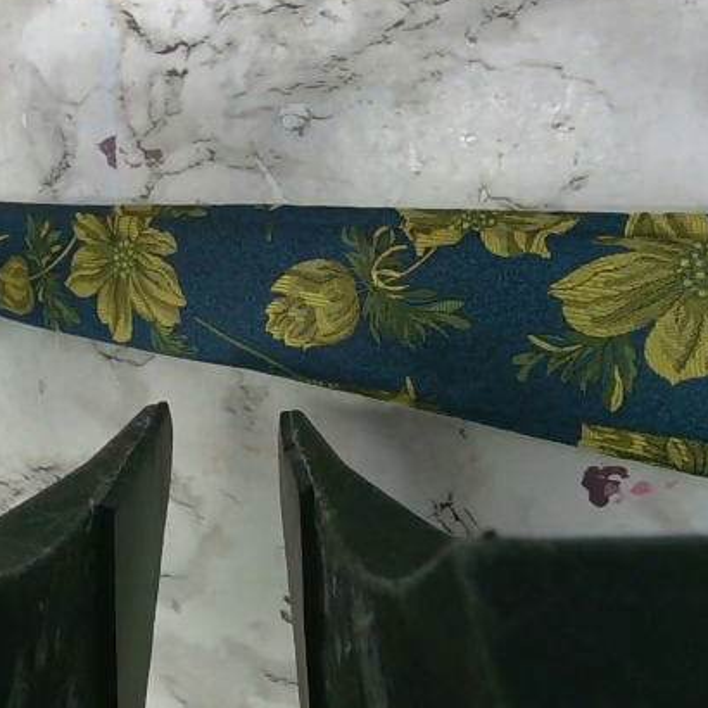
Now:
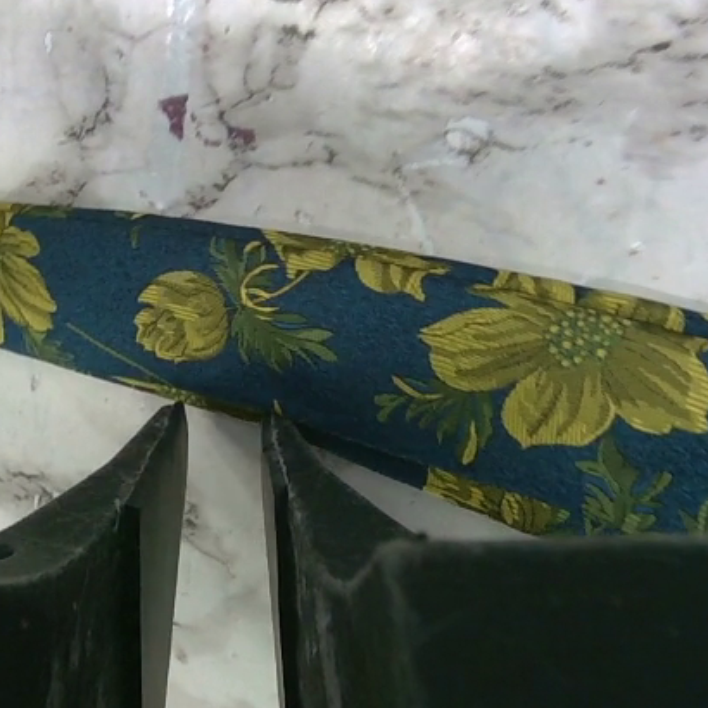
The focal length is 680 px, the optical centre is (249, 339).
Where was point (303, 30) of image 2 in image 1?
[180, 70]
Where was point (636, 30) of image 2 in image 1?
[381, 16]
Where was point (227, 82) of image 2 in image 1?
[138, 119]
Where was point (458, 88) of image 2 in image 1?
[282, 85]
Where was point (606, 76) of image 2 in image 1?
[372, 52]
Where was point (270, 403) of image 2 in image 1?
moved
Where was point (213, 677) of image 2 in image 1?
[202, 619]
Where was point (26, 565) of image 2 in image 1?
on the gripper
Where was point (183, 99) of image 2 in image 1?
[113, 138]
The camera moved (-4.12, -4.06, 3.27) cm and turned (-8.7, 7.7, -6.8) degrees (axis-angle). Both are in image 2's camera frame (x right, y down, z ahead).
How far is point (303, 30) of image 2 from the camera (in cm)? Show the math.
In image 1: (180, 70)
Lens distortion: small
Without the rotation = (180, 70) rotated by (8.7, -7.7, 6.8) degrees = (119, -78)
Parallax in x = 119 - 303 = -184 px
Pixels from centre = 119 - 249 = -130 px
Depth = (focal length * move right - pixels from centre * move ahead) / parallax = (680 * (-4.12) - (-130) * 3.27) / (-184) = (-2801.6 - (-425.1)) / (-184) = -2376.5 / (-184) = 12.9 cm
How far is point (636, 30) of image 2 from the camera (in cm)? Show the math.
In image 1: (381, 16)
Lens distortion: small
Without the rotation = (381, 16) rotated by (8.7, -7.7, 6.8) degrees = (341, -98)
Parallax in x = 341 - 636 = -295 px
Pixels from centre = 341 - 249 = 92 px
Depth = (focal length * move right - pixels from centre * move ahead) / parallax = (680 * (-4.12) - 92 * 3.27) / (-295) = (-2801.6 - 300.84) / (-295) = -3102.44 / (-295) = 10.5 cm
